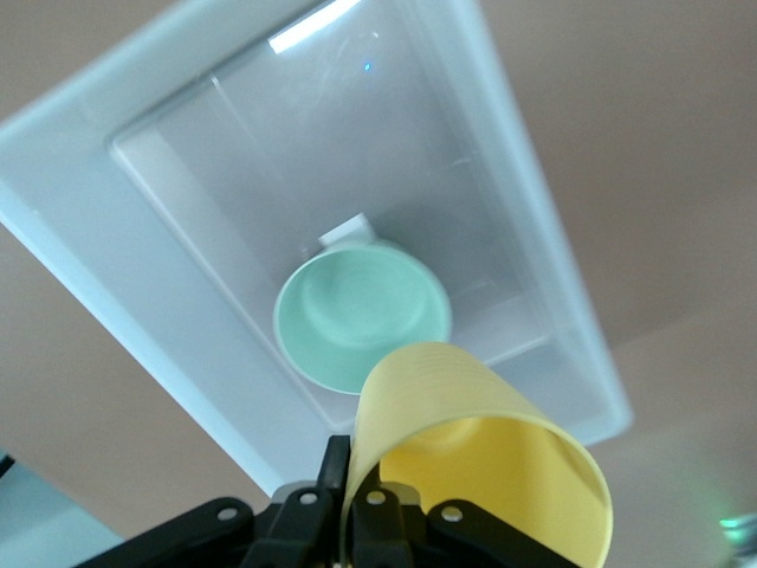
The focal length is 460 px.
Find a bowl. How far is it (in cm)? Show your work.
Location: (361, 312)
Edges: (285, 355), (427, 268)
Size in pixels = √((427 − 285)² + (355 − 268)²) = 167 px
Physical size ≈ 11.9 cm
Depth = focal length × physical size / size in pixels = 460 × 11.9 / 167 = 32.8 cm
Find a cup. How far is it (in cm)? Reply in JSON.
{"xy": [473, 454], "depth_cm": 21.5}
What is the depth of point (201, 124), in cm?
29.6
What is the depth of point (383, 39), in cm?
27.3
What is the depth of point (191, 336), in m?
0.34
